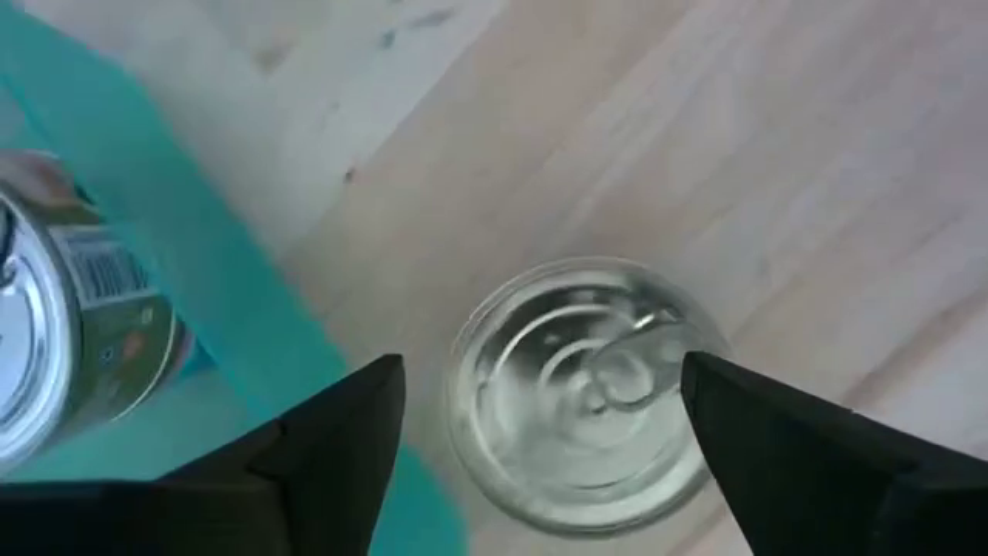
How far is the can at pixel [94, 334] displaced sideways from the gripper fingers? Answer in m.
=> Left by 0.113 m.
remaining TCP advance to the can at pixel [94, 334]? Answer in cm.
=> 1.7 cm.
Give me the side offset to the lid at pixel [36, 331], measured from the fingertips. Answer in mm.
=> Left by 123 mm.
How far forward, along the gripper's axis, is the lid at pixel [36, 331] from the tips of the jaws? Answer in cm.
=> 1.3 cm.
